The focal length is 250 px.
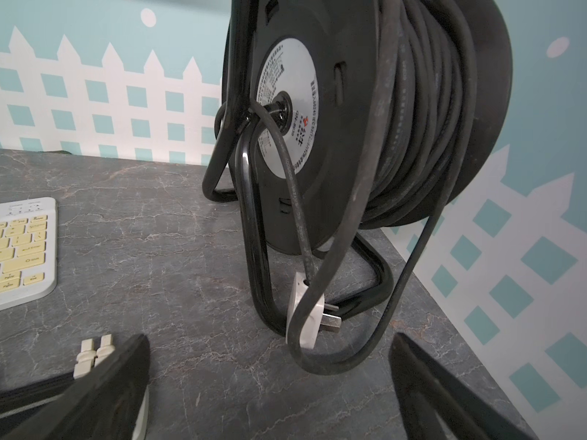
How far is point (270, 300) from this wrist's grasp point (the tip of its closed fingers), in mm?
119

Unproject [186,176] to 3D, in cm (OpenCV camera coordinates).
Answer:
(-18.3, -6.9, 40.1)

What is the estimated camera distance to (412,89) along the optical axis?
16.7 cm

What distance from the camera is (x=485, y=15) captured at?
18.0 cm

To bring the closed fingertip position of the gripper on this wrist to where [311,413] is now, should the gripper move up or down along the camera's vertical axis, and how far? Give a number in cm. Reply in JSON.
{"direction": "down", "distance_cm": 8.6}

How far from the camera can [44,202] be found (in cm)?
27.3

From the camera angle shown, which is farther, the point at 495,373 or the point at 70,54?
the point at 70,54

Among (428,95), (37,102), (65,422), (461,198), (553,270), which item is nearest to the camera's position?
(65,422)

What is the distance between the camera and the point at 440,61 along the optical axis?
7.05 inches

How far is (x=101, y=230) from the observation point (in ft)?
0.882

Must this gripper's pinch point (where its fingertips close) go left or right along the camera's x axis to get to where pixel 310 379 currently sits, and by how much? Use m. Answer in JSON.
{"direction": "right", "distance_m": 0.022}

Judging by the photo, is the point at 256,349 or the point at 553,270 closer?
the point at 256,349

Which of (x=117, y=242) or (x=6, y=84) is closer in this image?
(x=117, y=242)

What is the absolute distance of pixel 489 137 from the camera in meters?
0.196

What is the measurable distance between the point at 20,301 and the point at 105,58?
13.80 inches

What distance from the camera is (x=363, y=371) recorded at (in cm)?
22.4

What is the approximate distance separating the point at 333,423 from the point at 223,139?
0.229 metres

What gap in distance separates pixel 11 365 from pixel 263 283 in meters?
0.188

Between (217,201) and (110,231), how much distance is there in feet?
0.463

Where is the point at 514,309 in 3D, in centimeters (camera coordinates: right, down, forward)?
(21.6, 8.2, 26.9)

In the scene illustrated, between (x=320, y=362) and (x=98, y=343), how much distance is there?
0.600 feet

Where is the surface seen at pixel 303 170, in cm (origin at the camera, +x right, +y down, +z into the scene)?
(0.7, -3.7, 19.5)

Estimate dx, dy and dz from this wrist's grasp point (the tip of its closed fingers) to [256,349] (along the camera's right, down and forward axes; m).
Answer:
(-0.024, 0.056, 0.118)

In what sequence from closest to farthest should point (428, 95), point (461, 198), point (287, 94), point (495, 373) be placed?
point (428, 95) → point (287, 94) → point (495, 373) → point (461, 198)

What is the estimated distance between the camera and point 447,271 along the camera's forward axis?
1.109 feet

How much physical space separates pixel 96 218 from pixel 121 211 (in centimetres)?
2.9

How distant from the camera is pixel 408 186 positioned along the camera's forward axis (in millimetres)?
203
